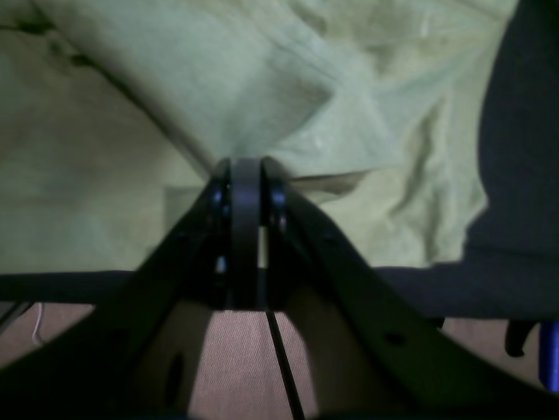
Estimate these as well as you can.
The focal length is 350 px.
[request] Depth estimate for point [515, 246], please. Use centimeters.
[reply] 24.7 centimeters
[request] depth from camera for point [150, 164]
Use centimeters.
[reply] 18.2 centimeters
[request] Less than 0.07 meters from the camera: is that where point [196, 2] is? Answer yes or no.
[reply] no
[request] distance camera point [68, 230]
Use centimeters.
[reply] 18.2 centimeters
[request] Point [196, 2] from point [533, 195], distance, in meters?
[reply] 0.233 meters
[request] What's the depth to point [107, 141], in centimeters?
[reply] 17.5 centimeters
